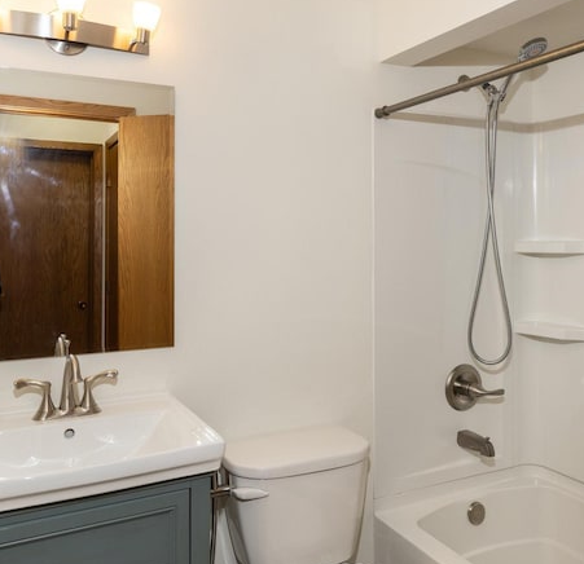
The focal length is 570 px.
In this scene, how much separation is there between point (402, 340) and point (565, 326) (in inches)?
28.2

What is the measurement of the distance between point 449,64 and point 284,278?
1.14 m

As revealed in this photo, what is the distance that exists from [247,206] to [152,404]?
0.73 metres

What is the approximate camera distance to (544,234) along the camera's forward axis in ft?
8.32

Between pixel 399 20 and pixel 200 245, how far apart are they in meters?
1.08

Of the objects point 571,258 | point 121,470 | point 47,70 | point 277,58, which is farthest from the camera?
point 571,258

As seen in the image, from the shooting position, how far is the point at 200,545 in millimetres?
1445

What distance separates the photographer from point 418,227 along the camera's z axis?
7.50 ft

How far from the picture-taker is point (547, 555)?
2287mm

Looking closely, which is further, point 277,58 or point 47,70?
point 277,58

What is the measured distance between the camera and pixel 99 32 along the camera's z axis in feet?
5.60

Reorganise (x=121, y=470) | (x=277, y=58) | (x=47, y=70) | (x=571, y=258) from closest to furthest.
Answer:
(x=121, y=470) → (x=47, y=70) → (x=277, y=58) → (x=571, y=258)

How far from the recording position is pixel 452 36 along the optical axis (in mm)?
1919

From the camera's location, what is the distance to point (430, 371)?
231 cm

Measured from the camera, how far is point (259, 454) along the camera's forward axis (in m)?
1.79

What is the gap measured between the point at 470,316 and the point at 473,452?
562 mm

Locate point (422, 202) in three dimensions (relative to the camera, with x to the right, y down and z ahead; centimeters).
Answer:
(51, -31, 230)

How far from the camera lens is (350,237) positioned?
85.0 inches

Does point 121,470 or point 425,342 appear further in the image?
point 425,342

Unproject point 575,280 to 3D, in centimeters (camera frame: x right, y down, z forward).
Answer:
(116, -1, 240)

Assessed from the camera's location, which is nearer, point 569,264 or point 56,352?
point 56,352

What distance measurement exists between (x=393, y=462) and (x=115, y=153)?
151 cm

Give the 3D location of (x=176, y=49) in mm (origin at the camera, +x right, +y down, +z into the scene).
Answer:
(-370, -742, 1858)
